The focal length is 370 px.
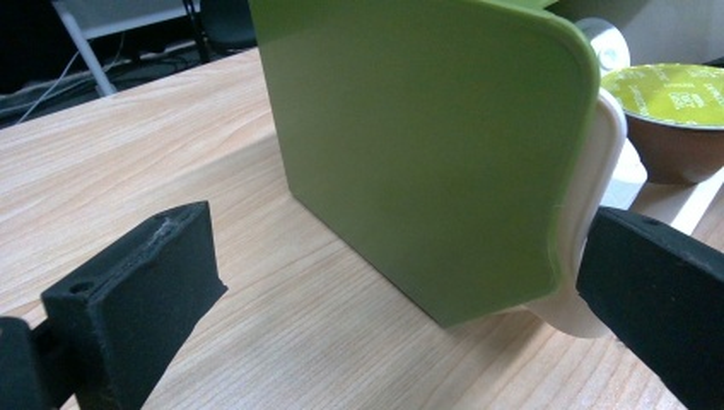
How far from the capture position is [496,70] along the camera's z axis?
8.3 centimetres

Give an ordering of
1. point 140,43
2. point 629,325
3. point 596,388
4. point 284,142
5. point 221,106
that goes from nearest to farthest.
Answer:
point 629,325 < point 596,388 < point 284,142 < point 221,106 < point 140,43

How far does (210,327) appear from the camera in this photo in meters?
0.166

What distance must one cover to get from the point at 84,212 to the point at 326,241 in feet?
0.491

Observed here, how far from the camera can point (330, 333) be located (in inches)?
6.42

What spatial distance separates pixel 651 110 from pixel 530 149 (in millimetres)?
59

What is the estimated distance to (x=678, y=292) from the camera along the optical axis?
0.210ft

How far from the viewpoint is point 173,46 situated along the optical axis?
1792mm

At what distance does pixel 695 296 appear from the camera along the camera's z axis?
62 millimetres

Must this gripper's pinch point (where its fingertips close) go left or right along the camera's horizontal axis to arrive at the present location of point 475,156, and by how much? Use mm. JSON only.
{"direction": "right", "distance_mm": 21}

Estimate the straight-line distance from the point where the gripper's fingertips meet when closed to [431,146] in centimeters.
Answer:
2.8

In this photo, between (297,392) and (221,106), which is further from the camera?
(221,106)

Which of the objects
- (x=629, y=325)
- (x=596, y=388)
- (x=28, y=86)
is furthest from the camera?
(x=28, y=86)

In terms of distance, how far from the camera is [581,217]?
82 mm

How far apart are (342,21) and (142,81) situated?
1844 mm

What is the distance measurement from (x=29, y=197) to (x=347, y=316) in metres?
0.219

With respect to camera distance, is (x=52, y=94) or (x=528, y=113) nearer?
(x=528, y=113)

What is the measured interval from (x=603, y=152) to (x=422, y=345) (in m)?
0.113

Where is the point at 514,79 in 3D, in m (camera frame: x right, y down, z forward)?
(0.033, -0.027, 0.080)

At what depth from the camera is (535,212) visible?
3.67 inches

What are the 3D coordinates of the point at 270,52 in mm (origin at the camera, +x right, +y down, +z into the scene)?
(-39, -65, 158)

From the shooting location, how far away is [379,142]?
130 millimetres

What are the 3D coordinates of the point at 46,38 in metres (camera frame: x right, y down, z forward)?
(-1.214, -0.643, 1.418)

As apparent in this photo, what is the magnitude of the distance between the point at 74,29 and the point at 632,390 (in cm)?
173.9

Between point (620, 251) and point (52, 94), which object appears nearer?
point (620, 251)

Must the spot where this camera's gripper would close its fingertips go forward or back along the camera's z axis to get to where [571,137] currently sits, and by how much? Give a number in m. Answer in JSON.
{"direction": "back", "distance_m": 0.036}

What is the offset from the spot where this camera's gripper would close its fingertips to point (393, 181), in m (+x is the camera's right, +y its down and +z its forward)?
(0.002, -0.016, 0.021)
